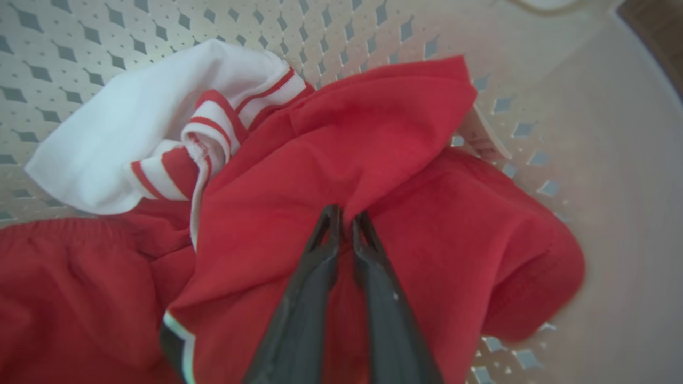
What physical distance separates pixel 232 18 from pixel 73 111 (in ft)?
0.279

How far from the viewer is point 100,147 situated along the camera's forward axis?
0.112m

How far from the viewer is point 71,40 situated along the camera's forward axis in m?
0.094

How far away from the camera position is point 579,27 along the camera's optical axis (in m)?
0.069

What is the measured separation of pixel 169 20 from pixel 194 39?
14 mm

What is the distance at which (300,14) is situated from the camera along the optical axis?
112mm

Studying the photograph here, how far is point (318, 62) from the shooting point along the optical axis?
13.0 centimetres

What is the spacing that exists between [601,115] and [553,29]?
3.0 centimetres

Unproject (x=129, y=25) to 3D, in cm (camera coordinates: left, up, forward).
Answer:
(9.5, 7.9, 10.6)

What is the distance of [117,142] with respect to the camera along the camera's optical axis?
11.2 cm

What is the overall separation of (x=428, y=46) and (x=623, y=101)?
0.209ft

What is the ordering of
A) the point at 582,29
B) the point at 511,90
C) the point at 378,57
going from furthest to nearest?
the point at 378,57
the point at 511,90
the point at 582,29

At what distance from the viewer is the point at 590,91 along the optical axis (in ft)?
0.246

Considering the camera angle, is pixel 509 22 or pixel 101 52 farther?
pixel 101 52

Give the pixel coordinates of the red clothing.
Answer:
[373,138]

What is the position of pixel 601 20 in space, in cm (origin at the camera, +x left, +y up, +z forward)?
(-7.1, 5.1, 6.6)

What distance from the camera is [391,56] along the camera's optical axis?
108mm

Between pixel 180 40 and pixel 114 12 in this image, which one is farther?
pixel 180 40
